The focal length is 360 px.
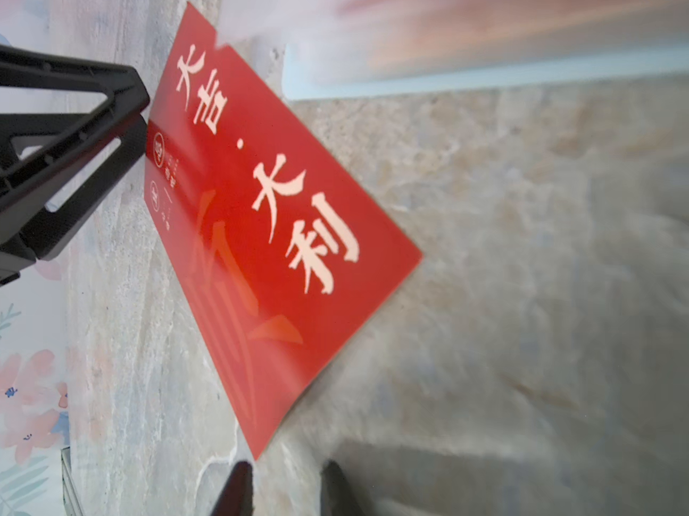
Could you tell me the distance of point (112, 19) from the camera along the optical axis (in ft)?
0.721

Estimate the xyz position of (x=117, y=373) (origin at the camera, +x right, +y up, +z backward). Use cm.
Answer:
(-16.5, -7.9, -23.5)

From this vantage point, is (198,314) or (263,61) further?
(198,314)

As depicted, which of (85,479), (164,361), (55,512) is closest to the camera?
(164,361)

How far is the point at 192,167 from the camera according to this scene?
146 millimetres

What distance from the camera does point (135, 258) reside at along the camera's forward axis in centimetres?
20.3

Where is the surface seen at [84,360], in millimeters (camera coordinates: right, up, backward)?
(-254, -94, -313)

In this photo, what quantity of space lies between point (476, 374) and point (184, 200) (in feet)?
0.431

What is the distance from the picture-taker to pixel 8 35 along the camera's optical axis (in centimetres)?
41.1

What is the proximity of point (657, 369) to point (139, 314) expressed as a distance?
0.222 meters

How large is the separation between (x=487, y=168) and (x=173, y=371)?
0.538 feet

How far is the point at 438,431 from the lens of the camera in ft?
0.255

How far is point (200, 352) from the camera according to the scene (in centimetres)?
14.8

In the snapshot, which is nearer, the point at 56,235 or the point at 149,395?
the point at 56,235

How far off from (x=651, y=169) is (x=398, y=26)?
5.3 centimetres

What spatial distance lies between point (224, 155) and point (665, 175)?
0.117 metres

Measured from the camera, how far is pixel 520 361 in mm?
68

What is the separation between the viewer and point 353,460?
92 mm

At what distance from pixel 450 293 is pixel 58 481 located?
2.122ft

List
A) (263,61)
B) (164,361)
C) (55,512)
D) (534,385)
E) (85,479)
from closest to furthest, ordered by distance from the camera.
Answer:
(534,385), (263,61), (164,361), (85,479), (55,512)

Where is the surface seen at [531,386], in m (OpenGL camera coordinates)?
(0.032, -0.021, -0.067)

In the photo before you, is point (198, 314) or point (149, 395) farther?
point (149, 395)

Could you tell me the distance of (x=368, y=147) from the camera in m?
0.089
